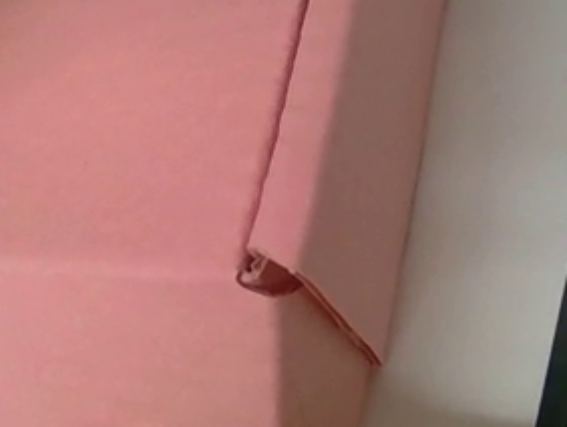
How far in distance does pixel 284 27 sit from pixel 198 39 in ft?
0.038

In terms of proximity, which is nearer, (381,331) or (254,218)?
(254,218)

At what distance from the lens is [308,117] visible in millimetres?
90

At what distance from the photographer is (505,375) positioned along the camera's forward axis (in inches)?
4.27

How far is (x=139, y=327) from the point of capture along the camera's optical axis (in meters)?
0.090

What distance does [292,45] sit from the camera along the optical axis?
0.094 m

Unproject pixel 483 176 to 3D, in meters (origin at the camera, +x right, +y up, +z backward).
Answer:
(0.030, 0.006, -0.122)

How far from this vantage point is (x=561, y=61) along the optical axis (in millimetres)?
125

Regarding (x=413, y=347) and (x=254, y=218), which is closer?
(x=254, y=218)

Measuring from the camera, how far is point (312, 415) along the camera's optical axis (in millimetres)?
96

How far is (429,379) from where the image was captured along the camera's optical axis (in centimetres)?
11.2

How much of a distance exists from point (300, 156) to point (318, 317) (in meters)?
0.020

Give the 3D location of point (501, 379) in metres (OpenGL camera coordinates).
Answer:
(0.029, -0.022, -0.109)

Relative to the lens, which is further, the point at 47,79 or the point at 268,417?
the point at 47,79

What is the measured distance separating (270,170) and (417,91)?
4.1cm

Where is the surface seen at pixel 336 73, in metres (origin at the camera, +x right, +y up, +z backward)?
(0.006, 0.016, -0.092)

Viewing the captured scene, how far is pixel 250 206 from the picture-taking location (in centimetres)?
8.8

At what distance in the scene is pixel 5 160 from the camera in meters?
0.104

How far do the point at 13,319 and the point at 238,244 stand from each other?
3.3cm
